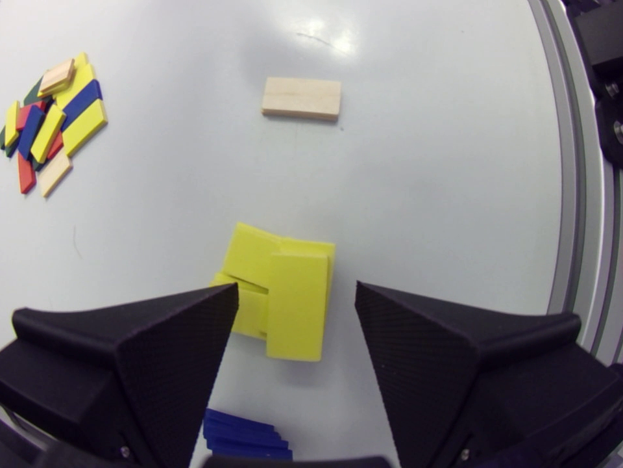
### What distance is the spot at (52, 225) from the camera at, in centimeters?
about 15.4 centimeters

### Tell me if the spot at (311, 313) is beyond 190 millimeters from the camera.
no

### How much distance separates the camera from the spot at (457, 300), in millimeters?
about 143 millimeters

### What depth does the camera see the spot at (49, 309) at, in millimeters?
about 156 millimeters

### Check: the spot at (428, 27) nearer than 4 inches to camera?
no

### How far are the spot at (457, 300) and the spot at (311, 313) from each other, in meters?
about 0.086 meters

